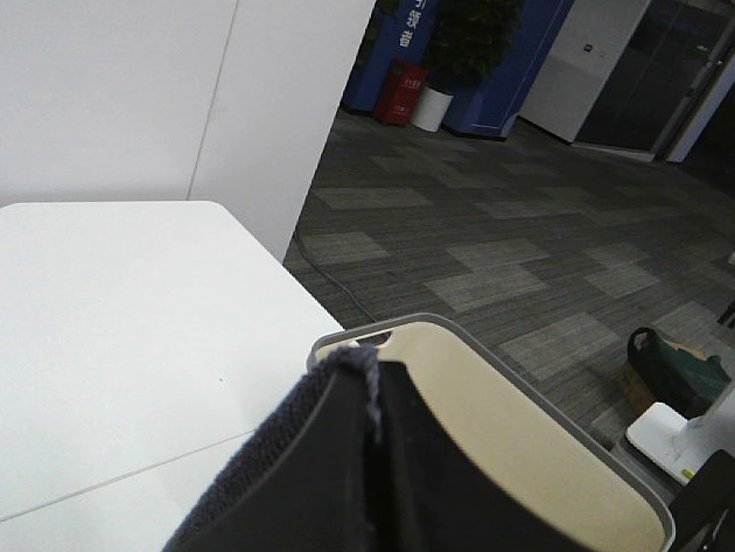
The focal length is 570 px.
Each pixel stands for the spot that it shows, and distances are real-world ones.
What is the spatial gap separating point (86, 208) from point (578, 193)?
5.318 m

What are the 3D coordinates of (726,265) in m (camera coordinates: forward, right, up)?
(5.199, 3.202, 0.097)

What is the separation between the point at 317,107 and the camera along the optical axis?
145.7 centimetres

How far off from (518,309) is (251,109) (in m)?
2.130

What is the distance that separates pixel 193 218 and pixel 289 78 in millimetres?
414

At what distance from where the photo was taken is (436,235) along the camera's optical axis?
3556 mm

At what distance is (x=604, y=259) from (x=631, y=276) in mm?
220

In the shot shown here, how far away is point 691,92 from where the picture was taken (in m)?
7.973

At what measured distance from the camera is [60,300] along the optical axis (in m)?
0.845

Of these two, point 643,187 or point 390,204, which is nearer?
point 390,204

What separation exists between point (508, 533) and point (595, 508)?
2.241 ft

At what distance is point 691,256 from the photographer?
5.090 m

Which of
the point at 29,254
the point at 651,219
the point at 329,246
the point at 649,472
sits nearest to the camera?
the point at 29,254

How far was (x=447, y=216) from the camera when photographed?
3.898m

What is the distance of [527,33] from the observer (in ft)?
19.198

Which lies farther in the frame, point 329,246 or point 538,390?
point 329,246

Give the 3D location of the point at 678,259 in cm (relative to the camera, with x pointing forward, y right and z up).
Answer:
(487.3, 260.5, 14.0)

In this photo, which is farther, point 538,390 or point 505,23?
point 505,23

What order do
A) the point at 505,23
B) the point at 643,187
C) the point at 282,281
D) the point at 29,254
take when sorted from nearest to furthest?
the point at 29,254 → the point at 282,281 → the point at 505,23 → the point at 643,187

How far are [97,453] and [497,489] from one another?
68.9cm

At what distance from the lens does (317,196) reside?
135.62 inches

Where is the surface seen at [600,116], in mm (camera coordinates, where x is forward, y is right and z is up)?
(7260, 2942, 2024)

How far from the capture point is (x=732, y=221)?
6.787 m
